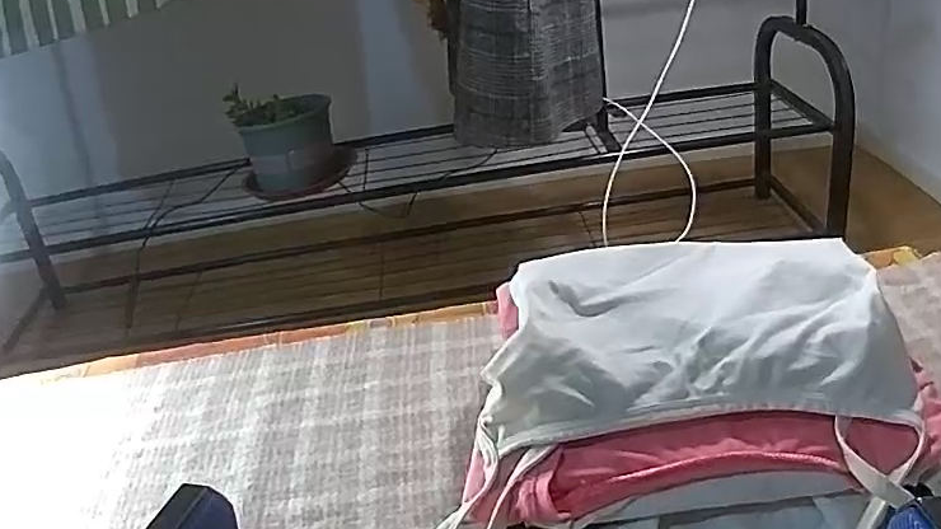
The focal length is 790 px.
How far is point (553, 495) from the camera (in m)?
0.383
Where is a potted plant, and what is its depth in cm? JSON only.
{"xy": [290, 141], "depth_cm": 108.9}
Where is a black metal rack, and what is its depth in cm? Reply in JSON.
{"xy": [141, 210], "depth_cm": 115.1}
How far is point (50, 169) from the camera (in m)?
1.416
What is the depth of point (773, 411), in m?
0.409
